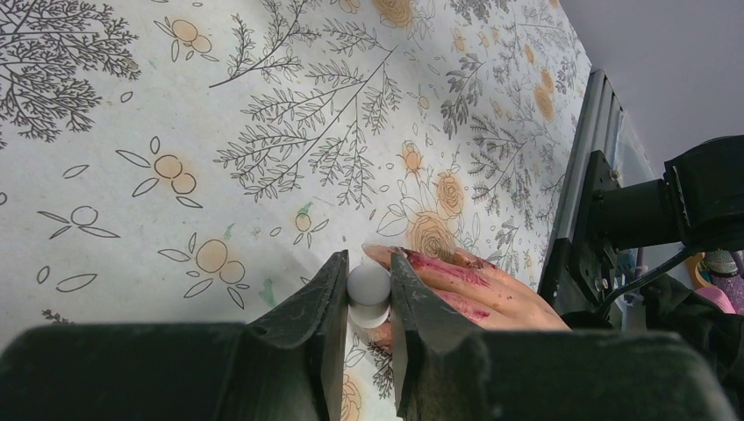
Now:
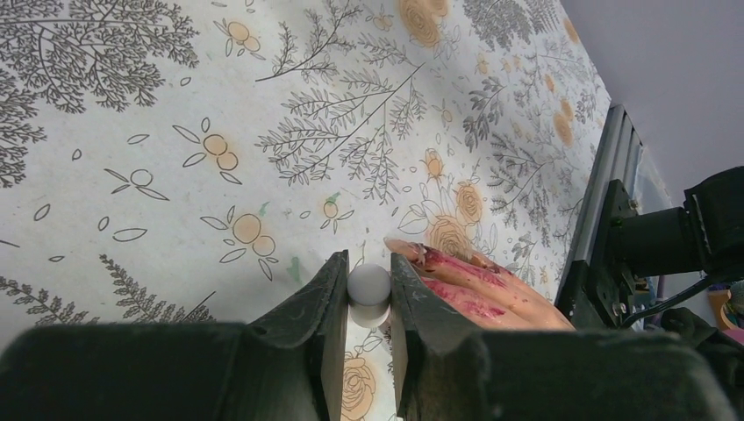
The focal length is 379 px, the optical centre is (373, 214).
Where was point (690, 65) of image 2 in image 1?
[670, 26]
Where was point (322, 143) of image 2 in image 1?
[289, 149]
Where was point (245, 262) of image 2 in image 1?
[212, 293]
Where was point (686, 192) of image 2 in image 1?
[666, 164]
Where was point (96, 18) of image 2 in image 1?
[8, 31]
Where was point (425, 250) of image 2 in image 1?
[405, 254]
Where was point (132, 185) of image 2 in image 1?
[74, 226]
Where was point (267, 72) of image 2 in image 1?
[221, 75]
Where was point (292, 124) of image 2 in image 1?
[255, 132]
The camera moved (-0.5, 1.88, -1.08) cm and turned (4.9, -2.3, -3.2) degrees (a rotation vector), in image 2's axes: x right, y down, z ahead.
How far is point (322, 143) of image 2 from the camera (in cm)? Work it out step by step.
In image 1: (289, 149)
Lens distortion: small
Corrected for the turn = (289, 149) rotated by (-4.9, 2.3, 3.2) degrees = (308, 178)
Disparity in y = 178 - 143 = 35 px
Pixels from centre = 178 - 214 = -36 px
Depth = (focal length · move down - pixels from centre · move ahead) / disparity = (379 · 1.88 - (-36) · (-1.08)) / 35 = (712.52 - 38.88) / 35 = 673.64 / 35 = 19.2 cm
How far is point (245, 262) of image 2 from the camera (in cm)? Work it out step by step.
In image 1: (212, 293)
Lens distortion: small
Corrected for the turn = (212, 293) rotated by (-4.9, 2.3, 3.2) degrees = (222, 317)
Disparity in y = 317 - 262 = 55 px
Pixels from centre = 317 - 214 = 103 px
Depth = (focal length · move down - pixels from centre · move ahead) / disparity = (379 · 1.88 - 103 · (-1.08)) / 55 = (712.52 - (-111.24)) / 55 = 823.76 / 55 = 15.0 cm
